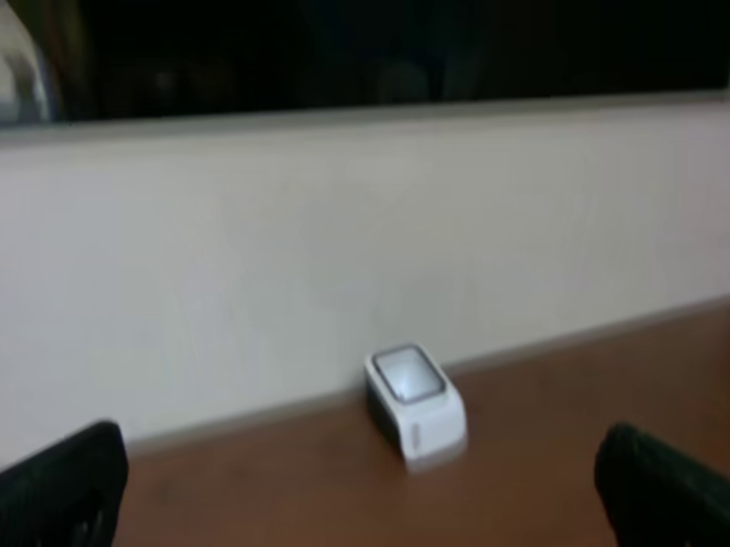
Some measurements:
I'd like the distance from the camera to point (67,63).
20.6 inches

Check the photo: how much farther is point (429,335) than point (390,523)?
9.0 inches

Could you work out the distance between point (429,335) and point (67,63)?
22.0 inches

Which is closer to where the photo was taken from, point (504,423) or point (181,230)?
Point (181,230)

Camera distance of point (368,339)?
27.0 inches

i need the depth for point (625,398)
26.6 inches

